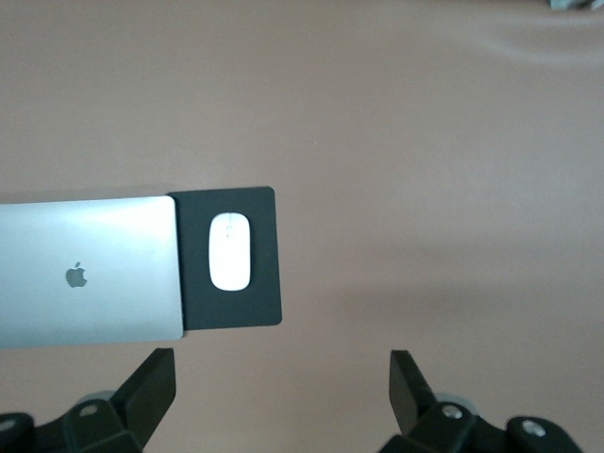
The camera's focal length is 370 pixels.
If this photo were printed and then turned round through a half circle, which side would the laptop be on, right or left? right
Would cropping away the left half of this picture keep the laptop in view? no
